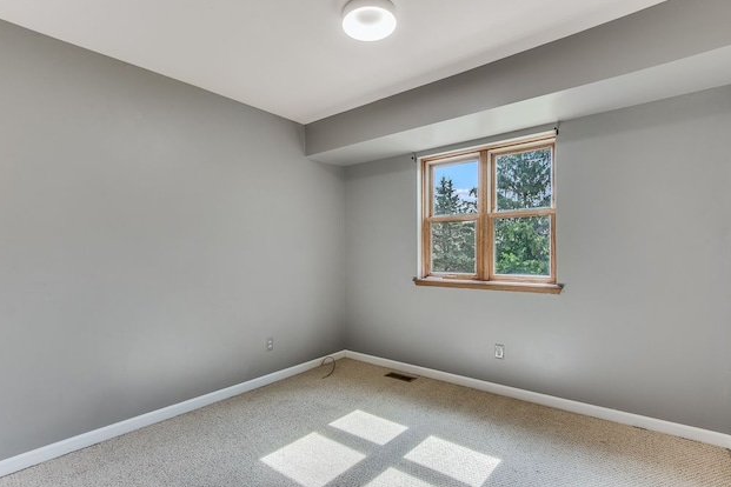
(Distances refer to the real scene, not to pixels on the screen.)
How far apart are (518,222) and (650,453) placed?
1.74 meters

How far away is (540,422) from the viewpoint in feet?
8.35

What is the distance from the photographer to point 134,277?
251 cm

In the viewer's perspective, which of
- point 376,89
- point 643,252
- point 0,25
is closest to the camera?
point 0,25

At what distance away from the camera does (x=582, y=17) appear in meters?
2.01

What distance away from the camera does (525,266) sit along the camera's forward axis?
3063mm

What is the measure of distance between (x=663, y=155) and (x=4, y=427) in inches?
169

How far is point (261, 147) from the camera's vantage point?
3.35m

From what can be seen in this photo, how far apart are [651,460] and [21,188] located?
154 inches

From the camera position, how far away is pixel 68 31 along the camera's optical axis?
2.11 meters

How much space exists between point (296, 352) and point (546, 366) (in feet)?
7.39

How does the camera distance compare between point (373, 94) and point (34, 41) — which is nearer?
point (34, 41)

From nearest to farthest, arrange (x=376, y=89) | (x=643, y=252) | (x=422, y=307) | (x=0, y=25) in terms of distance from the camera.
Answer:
(x=0, y=25) → (x=643, y=252) → (x=376, y=89) → (x=422, y=307)

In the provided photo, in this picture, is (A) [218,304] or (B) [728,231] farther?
(A) [218,304]

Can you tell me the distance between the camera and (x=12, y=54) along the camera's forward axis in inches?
80.6

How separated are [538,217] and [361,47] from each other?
1.89 m

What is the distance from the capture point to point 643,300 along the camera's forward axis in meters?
2.48

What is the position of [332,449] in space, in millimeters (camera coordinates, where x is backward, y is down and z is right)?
(-2226, 1260, -202)

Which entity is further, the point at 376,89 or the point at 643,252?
the point at 376,89

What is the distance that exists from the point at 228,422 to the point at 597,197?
310cm

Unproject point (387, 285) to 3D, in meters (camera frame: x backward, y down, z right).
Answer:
(-3.84, 0.44, 0.23)

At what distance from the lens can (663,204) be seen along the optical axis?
95.3 inches

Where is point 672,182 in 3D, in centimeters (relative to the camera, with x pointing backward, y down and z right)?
(-239, -40, 200)
